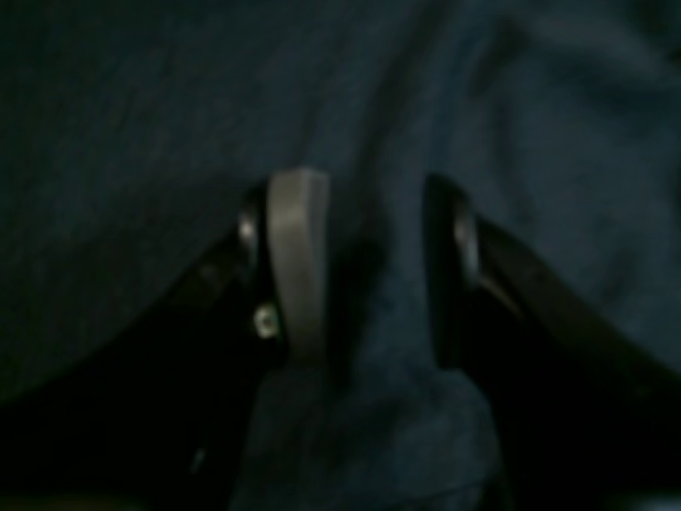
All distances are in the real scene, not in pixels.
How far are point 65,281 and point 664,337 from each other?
18.1 cm

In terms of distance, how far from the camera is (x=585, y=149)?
139 mm

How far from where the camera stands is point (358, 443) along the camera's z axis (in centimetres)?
13.7

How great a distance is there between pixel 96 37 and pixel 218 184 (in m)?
0.056

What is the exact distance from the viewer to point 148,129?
0.139m

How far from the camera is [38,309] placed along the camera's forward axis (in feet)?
0.456

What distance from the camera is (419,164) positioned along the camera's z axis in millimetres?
131

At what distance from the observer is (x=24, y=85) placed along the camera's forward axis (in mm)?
139

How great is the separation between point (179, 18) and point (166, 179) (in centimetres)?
4.9

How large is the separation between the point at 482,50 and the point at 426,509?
0.467 feet

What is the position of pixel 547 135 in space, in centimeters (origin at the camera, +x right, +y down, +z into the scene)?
(6.5, -3.8, 13.8)

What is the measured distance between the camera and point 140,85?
139 mm

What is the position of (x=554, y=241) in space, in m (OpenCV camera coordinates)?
(0.065, -0.004, 0.133)

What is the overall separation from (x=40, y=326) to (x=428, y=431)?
0.386 feet

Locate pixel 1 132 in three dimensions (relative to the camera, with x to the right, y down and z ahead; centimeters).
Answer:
(-9.9, -3.6, 13.9)

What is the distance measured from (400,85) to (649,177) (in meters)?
0.086

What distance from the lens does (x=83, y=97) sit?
139mm

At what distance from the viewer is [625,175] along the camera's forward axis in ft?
0.452
